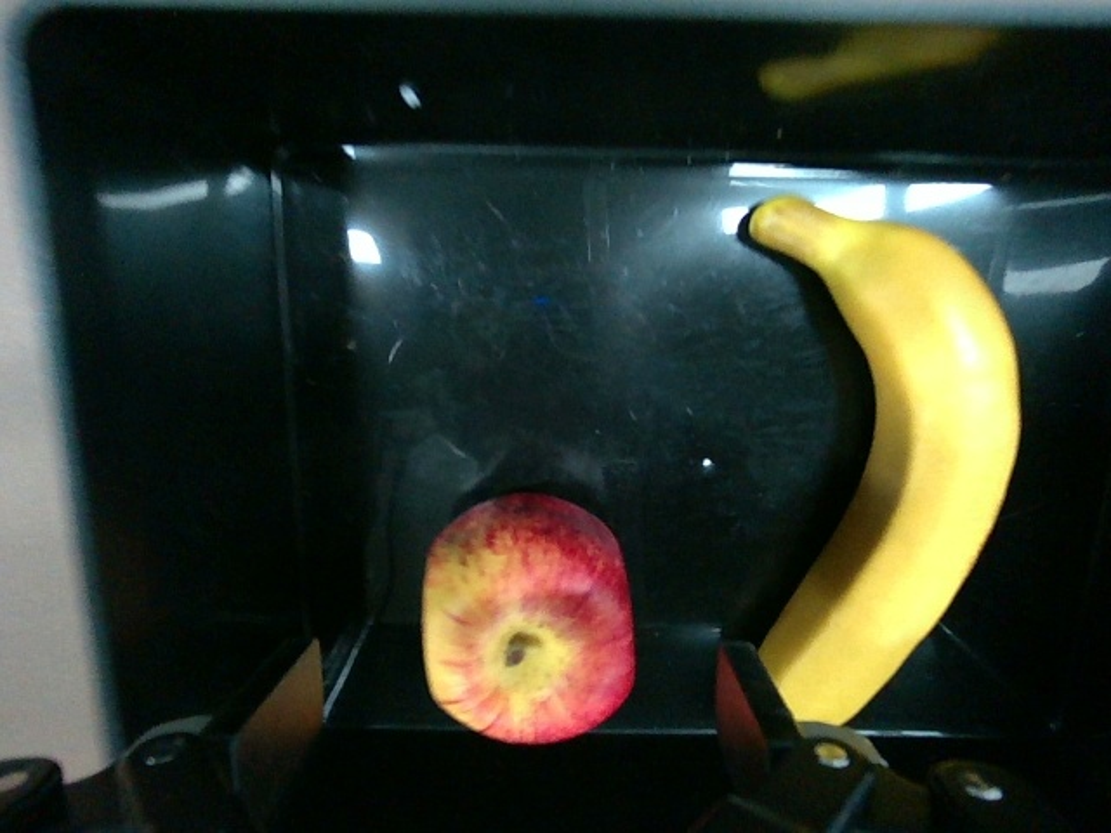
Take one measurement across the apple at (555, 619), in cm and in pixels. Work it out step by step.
Actual span ≈ 6.0 cm
Edges: (422, 619), (632, 619)
Apparent span = 632 - 422 = 210 px
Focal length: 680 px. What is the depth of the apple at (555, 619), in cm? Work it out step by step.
Distance = focal length · actual span / apparent span = 680 · 6.0 / 210 = 19.4 cm
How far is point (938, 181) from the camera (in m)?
0.222
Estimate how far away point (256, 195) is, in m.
0.213
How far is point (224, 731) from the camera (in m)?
0.116
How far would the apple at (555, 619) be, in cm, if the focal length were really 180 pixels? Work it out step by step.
Distance = focal length · actual span / apparent span = 180 · 6.0 / 210 = 5.1 cm
